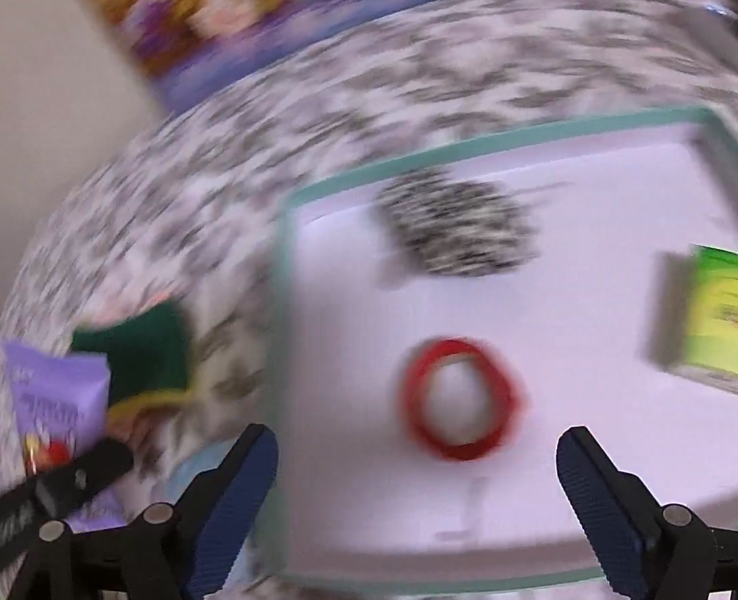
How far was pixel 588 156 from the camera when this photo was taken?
0.732 feet

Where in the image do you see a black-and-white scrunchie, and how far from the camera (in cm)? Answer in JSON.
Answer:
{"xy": [453, 231], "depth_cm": 17.9}

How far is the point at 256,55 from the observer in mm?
448

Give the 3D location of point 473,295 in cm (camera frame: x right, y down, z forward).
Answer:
(5.6, -0.2, 21.6)

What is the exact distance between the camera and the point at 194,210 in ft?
1.202

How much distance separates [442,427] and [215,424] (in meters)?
0.151

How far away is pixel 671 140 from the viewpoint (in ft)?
0.661

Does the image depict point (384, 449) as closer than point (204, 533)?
No

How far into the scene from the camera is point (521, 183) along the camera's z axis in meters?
0.234

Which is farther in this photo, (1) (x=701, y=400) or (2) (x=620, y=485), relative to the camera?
(1) (x=701, y=400)

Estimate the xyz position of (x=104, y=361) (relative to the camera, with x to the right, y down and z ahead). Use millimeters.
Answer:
(-109, 23, 143)

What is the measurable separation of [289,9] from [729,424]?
1.821 ft

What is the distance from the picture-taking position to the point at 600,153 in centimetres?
22.1

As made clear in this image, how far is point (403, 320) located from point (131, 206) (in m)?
0.398

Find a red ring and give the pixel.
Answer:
[461, 399]

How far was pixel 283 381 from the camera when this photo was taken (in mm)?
242

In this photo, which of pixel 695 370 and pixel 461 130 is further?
pixel 461 130

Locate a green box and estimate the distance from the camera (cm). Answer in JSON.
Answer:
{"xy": [724, 318], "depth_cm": 13.4}

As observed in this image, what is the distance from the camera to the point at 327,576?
0.592ft

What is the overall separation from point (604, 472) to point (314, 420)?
17.1 cm
